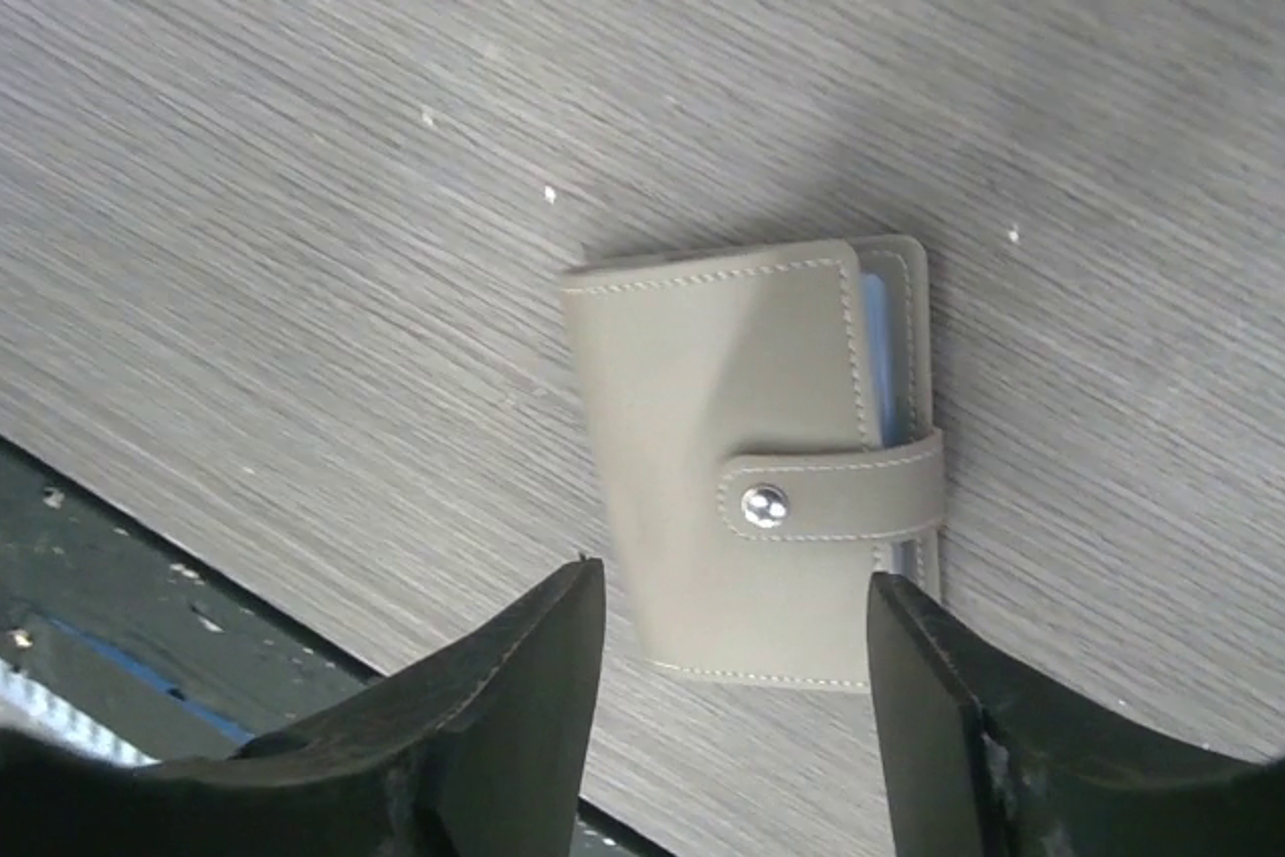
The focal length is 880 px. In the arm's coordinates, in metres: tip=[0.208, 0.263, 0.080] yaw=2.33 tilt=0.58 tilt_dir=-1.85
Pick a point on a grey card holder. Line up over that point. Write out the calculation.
Grey card holder: at (754, 488)
Spot straight below the gripper: (789, 500)
Gap right in the image: about -0.008 m
Gap up in the image: about 0.002 m
Image right, in the arm's axes = (cos(yaw), sin(yaw)) = (cos(2.33), sin(2.33)) = (-0.688, 0.725)
Image up, in the arm's axes = (-sin(yaw), cos(yaw)) = (-0.725, -0.688)
Move = gap right * image right + gap up * image up = -0.008 * (-0.688, 0.725) + 0.002 * (-0.725, -0.688) = (0.004, -0.007) m
Target = tip + move = (0.208, 0.263) + (0.004, -0.007) = (0.212, 0.256) m
Length of the move = sqrt(0.004^2 + (-0.007)^2) = 0.008 m
Lined up before moving (within 0.02 m)? 0.008 < 0.02, so yes
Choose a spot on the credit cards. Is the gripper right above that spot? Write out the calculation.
Credit cards: at (879, 344)
Spot straight below the gripper: (789, 500)
Gap right in the image: about 0.017 m
Gap up in the image: about 0.034 m
Image right, in the arm's axes = (cos(yaw), sin(yaw)) = (cos(2.33), sin(2.33)) = (-0.688, 0.725)
Image up, in the arm's axes = (-sin(yaw), cos(yaw)) = (-0.725, -0.688)
Move = gap right * image right + gap up * image up = 0.017 * (-0.688, 0.725) + 0.034 * (-0.725, -0.688) = (-0.036, -0.011) m
Target = tip + move = (0.208, 0.263) + (-0.036, -0.011) = (0.172, 0.252) m
Length of the move = sqrt((-0.036)^2 + (-0.011)^2) = 0.038 m
Lined up (within 0.02 m)? 0.038 >= 0.02, so no
